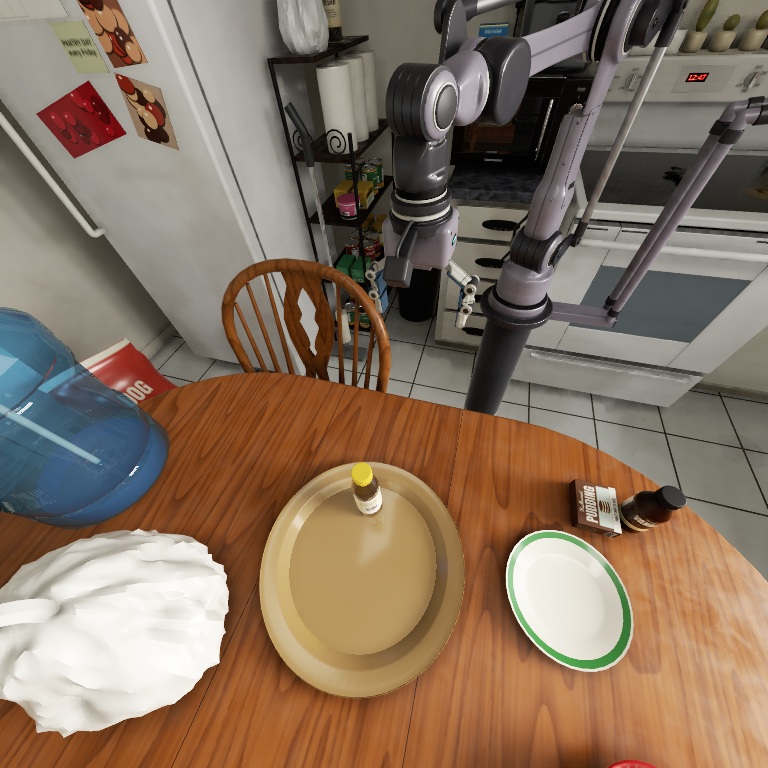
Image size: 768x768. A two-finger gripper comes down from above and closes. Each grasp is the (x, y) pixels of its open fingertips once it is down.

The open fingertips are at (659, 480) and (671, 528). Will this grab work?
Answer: Yes

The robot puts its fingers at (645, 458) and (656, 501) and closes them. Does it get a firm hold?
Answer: No

